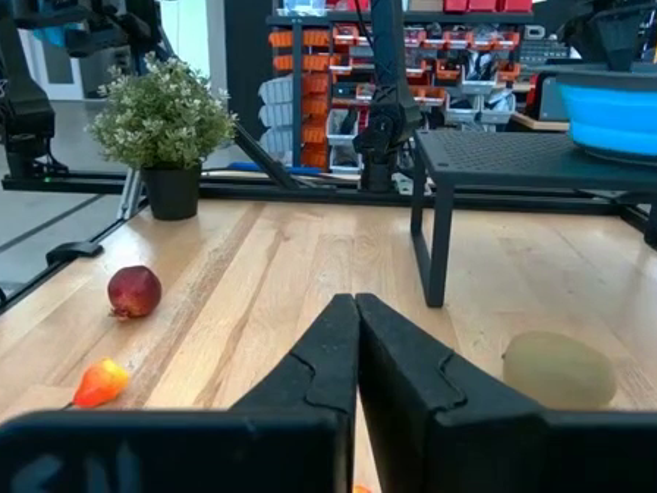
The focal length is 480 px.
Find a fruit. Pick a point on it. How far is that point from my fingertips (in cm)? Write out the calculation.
Where the fingertips would meet: pixel (351, 311), depth: about 10.9 cm
Fruit: pixel (135, 289), depth: about 42.4 cm
Ahead = object depth - fingertip depth = 42.4 - 10.9 = 31.5 cm
Right of the fingertips: about -16.3 cm
Down from the fingertips: about 3.4 cm
Straight-line distance = sqrt(ahead^2 + right^2 + down^2) = sqrt(31.5^2 + (-16.3)^2 + 3.4^2) = 35.6 cm
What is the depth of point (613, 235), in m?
0.645
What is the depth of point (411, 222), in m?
0.648
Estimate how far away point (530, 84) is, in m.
2.343
